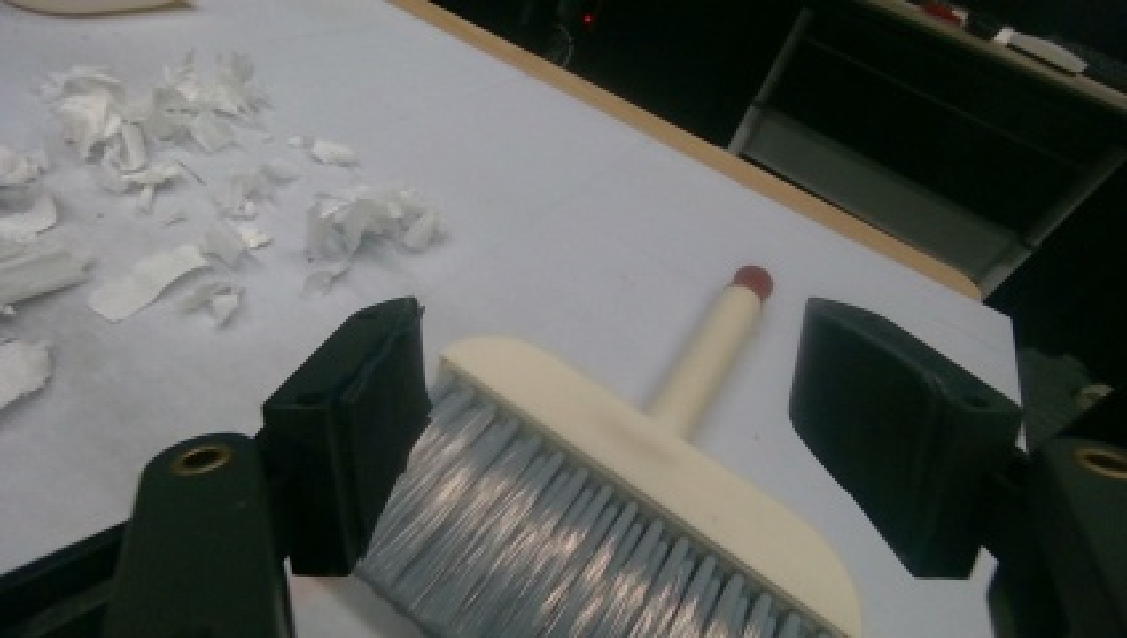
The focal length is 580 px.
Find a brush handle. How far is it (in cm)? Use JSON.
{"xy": [697, 376], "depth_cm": 26.5}
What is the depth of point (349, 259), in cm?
26.0
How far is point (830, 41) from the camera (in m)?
1.41
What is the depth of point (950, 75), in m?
1.32
